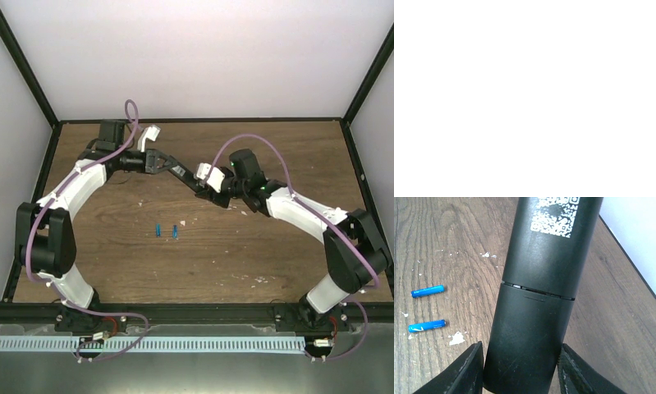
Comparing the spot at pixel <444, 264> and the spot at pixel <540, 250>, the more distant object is the spot at pixel <444, 264>.
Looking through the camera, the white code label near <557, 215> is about 7.2 centimeters away.
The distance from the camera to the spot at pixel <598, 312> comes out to 31.6 centimeters.
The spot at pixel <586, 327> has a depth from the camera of 29.2 centimeters.
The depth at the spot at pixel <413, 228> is 29.0 centimeters.
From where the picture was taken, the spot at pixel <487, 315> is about 25.3 centimeters away.
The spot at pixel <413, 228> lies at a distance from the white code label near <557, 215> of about 32.0 centimeters.
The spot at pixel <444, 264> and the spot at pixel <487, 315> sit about 11.9 centimeters from each other.
